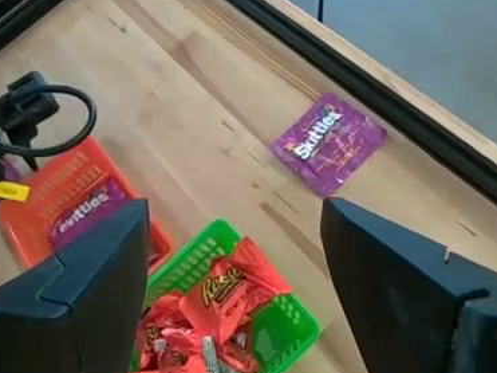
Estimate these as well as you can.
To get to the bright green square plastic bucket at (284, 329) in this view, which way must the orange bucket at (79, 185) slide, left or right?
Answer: right
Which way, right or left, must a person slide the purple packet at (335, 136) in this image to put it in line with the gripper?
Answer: left
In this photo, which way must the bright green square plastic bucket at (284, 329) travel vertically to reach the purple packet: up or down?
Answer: up
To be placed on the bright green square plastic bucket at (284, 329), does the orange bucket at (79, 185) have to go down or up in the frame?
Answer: down
